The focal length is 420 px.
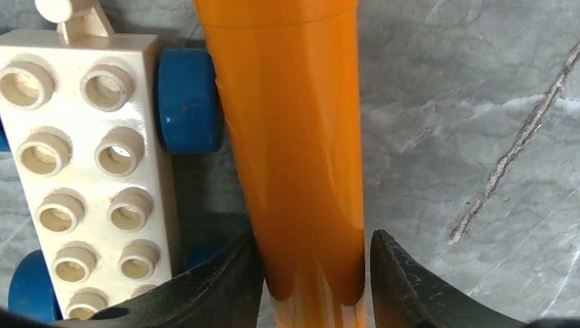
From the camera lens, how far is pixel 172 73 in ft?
0.351

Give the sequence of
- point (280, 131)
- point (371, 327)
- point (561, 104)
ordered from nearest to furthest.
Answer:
point (280, 131), point (561, 104), point (371, 327)

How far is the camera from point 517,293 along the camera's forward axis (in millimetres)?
179

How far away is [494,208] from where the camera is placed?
0.156m

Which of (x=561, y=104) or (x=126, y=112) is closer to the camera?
(x=126, y=112)

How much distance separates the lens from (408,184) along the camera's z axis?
0.485 ft

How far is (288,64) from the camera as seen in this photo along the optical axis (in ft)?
0.280

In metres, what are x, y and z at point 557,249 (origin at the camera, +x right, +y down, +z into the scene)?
(0.116, 0.037, 0.169)

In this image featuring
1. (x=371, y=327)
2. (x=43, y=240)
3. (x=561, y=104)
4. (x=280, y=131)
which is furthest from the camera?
(x=371, y=327)

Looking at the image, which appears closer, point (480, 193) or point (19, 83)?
point (19, 83)

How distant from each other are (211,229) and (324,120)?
0.241ft

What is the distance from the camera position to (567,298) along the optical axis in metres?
0.184

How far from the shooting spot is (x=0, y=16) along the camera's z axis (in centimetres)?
11.6

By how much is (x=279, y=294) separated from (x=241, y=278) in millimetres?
24

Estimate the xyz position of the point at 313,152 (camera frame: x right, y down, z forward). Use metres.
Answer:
(0.006, -0.002, 0.097)

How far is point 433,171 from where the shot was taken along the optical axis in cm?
14.6

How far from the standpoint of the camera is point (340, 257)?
4.59 inches

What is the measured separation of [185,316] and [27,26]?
0.090m

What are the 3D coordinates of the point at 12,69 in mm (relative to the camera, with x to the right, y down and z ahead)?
(-58, -20, 95)

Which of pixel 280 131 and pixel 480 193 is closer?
pixel 280 131

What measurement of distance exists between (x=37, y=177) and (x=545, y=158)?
16.0 centimetres

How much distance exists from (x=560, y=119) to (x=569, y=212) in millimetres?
45
